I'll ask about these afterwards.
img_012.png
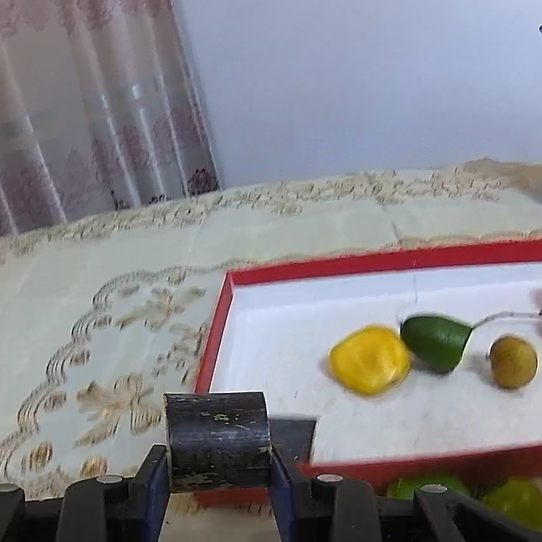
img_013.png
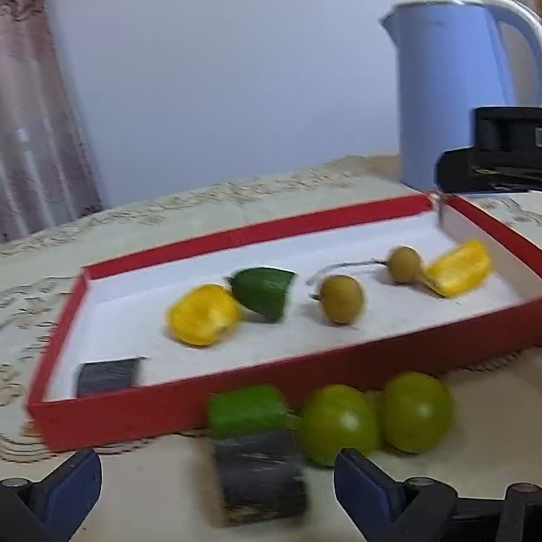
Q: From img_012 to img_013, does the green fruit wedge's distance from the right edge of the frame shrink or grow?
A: grow
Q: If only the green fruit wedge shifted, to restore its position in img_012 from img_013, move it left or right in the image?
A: right
